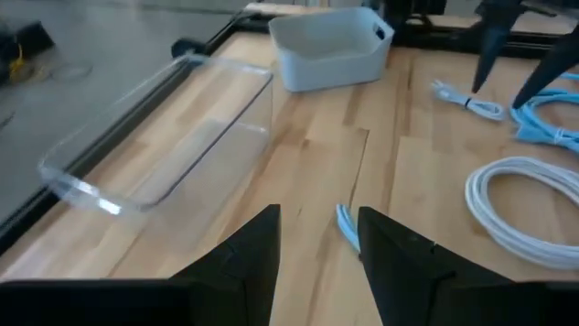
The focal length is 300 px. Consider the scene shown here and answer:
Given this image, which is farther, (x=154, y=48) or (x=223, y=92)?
(x=154, y=48)

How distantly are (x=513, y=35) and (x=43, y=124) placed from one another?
2648 mm

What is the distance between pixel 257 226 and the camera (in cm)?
8.7

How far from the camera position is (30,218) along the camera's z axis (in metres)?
0.357

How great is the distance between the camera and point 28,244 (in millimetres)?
344

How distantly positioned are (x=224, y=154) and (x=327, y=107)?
0.183 metres

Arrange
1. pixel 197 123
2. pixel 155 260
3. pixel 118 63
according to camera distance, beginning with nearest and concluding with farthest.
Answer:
pixel 155 260 < pixel 197 123 < pixel 118 63

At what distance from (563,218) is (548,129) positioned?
132 mm

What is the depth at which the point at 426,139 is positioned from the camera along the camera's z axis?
41.7cm

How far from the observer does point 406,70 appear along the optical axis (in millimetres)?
541

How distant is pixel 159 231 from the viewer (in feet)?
1.131

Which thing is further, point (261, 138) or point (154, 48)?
point (154, 48)

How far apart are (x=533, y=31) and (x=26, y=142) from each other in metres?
2.624

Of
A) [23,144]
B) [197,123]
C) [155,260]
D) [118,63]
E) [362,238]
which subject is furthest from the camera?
[118,63]

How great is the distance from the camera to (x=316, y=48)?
0.594 m

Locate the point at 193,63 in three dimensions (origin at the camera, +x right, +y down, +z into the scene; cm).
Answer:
(-19.3, -19.9, 59.7)

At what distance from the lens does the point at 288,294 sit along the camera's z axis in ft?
0.935

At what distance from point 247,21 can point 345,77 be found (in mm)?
333

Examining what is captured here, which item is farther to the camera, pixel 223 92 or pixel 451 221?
pixel 223 92

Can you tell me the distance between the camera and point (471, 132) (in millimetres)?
420

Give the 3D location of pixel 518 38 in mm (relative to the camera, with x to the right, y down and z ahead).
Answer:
(439, -238, 561)

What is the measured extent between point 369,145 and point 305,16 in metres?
0.293

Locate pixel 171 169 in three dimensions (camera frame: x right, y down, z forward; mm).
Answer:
(-163, 10, 410)
